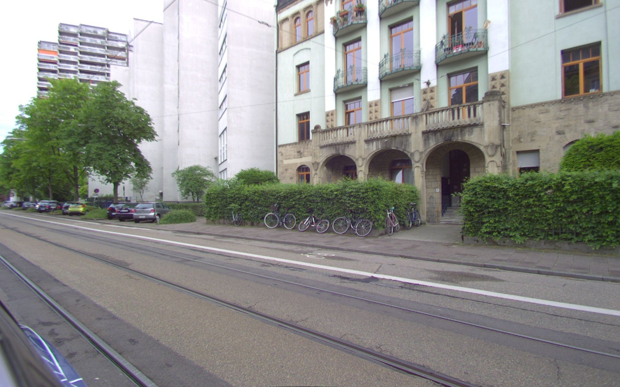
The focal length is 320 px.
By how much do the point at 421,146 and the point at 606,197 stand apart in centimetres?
761

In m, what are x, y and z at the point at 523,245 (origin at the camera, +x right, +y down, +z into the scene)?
(6.05, 1.42, 8.91)

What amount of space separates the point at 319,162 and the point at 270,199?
176 inches

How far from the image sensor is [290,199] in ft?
48.6

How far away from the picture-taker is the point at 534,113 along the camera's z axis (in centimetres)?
1372

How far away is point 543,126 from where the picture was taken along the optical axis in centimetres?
1351

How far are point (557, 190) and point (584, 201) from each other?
1.98 feet

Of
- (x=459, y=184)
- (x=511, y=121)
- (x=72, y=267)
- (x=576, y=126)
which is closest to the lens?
(x=72, y=267)

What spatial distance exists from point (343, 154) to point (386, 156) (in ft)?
7.71

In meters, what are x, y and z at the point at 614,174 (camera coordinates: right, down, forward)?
(7.54, -0.42, 7.84)

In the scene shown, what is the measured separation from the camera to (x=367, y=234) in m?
12.1

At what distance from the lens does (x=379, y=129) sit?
1622 centimetres

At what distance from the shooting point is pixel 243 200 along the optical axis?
1707 centimetres

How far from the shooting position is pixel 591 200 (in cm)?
802

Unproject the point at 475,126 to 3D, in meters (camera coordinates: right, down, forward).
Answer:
(7.05, -2.67, 13.37)

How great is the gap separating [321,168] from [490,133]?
8840mm

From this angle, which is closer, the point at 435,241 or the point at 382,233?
the point at 435,241

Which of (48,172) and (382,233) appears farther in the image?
(48,172)

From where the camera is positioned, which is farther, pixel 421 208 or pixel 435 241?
pixel 421 208

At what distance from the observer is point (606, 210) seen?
7.86 meters

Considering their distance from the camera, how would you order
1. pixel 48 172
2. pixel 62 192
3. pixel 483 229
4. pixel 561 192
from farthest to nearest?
pixel 62 192 > pixel 48 172 > pixel 483 229 > pixel 561 192

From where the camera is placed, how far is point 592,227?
807 cm

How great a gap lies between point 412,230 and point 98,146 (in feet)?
86.8
